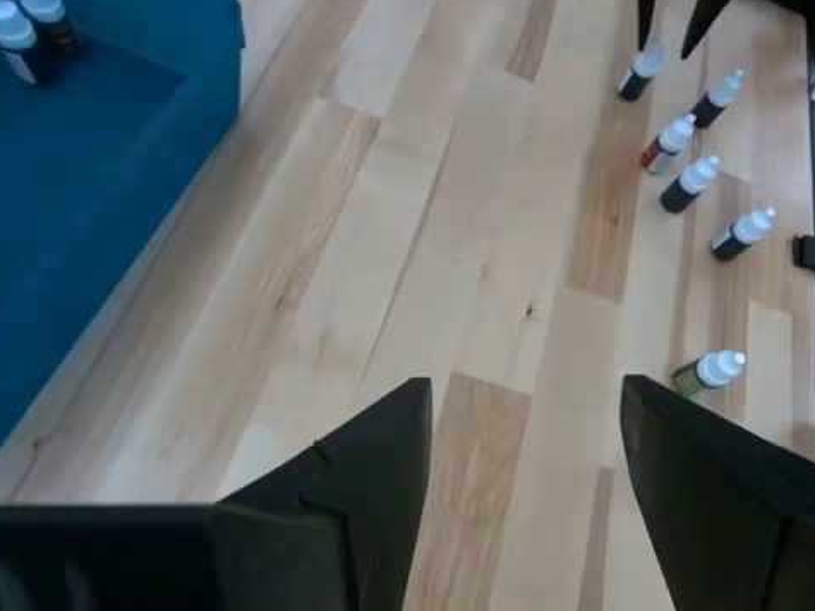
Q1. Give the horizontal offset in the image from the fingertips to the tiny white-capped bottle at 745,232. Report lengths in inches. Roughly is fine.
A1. 6 inches to the right

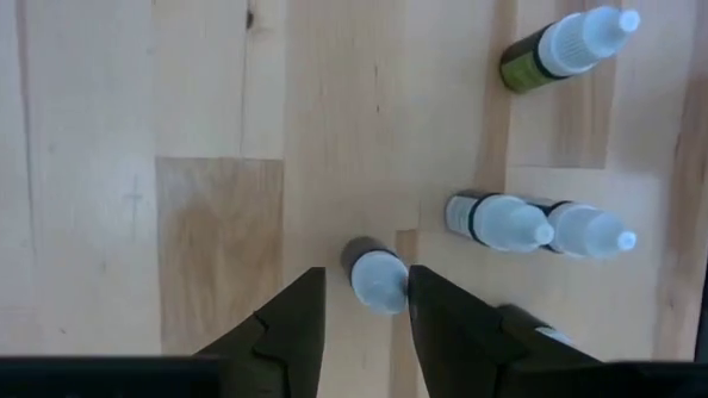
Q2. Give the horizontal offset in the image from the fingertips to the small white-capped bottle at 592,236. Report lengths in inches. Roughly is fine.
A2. 3 inches to the right

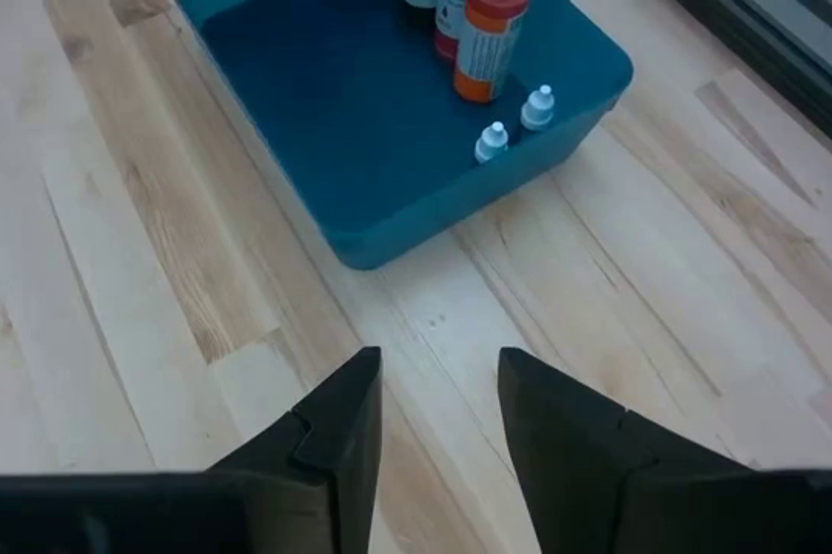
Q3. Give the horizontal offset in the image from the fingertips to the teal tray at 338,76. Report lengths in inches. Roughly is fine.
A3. 2 inches to the left

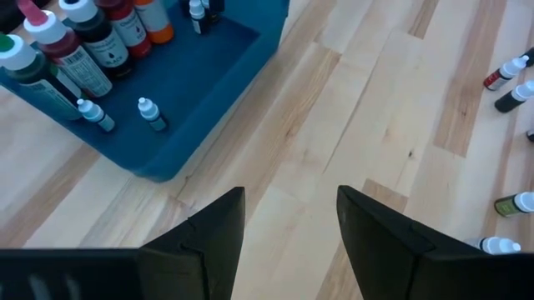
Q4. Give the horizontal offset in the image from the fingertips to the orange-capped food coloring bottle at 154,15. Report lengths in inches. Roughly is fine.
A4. 6 inches to the left

